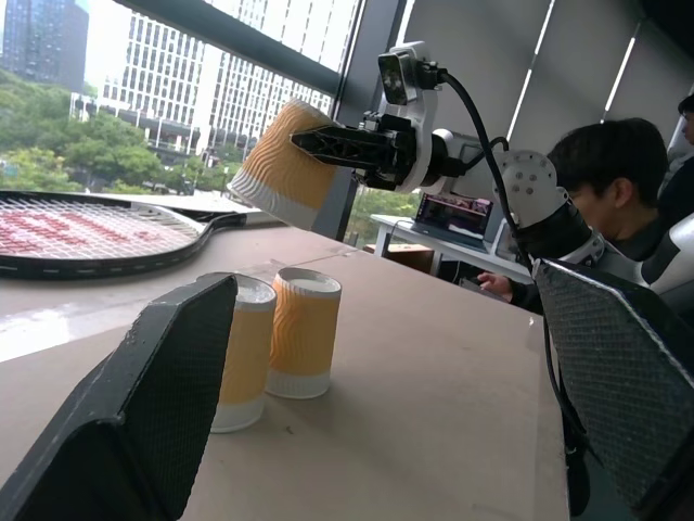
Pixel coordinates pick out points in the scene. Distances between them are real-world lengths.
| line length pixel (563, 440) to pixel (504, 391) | 7 cm |
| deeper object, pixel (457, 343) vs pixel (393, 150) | Pixel (457, 343) |
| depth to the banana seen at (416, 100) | No banana in view |
